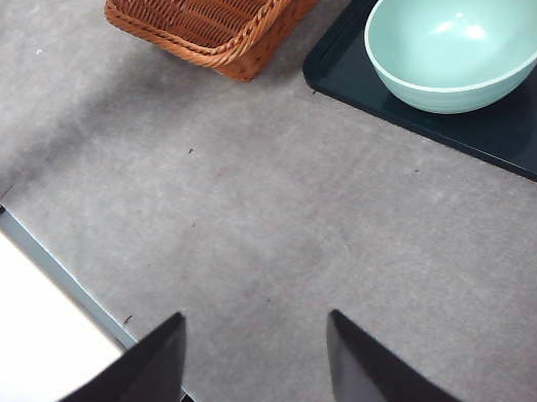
Is the basket located at column 219, row 19 farther from the camera than the black tray located at column 524, row 134? Answer farther if so, closer if not. farther
Do the gripper's fingertips sit more than 17 inches away from the teal bowl located at column 455, row 37, measured in a straight line? No.
Keeping the camera still, which direction would the black tray located at column 524, row 134 have to move to be centred left-to-right in the image? Answer left or right. left
